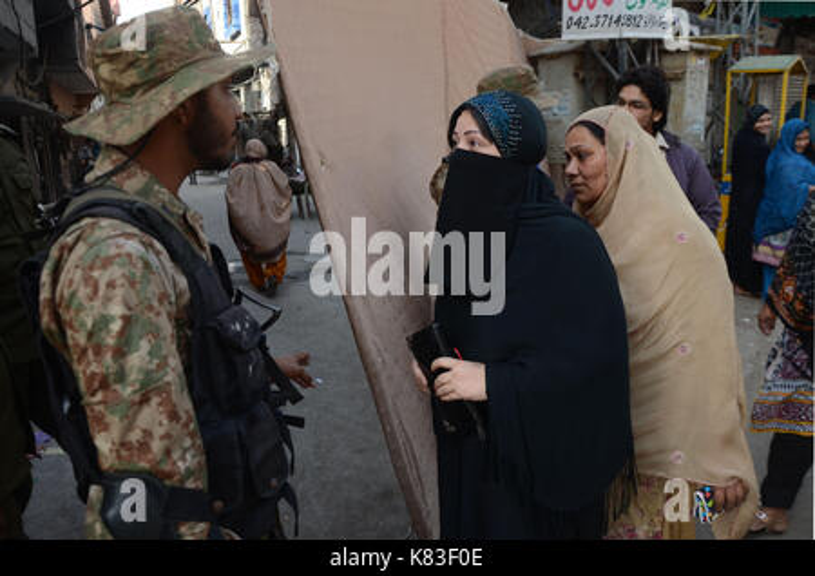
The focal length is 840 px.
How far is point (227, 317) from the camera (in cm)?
136.0
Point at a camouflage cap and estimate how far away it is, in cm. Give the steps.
Position in the image: (154, 71)
Edges: (66, 125), (272, 48)
Apparent size = √((272 − 66)² + (125 − 48)²) = 220 px
True size ≈ 37.1 cm
Depth = focal length × true size ÷ apparent size = 840 × 37.1 ÷ 220 = 141.7 cm
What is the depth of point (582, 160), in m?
1.884
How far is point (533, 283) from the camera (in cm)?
153.1
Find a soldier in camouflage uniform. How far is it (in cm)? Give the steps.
Position in the image: (127, 265)
Edges: (109, 537), (163, 11)
Apparent size = √((163 − 109)² + (537 − 11)²) = 529 px
True size ≈ 79.3 cm
Depth = focal length × true size ÷ apparent size = 840 × 79.3 ÷ 529 = 125.9 cm
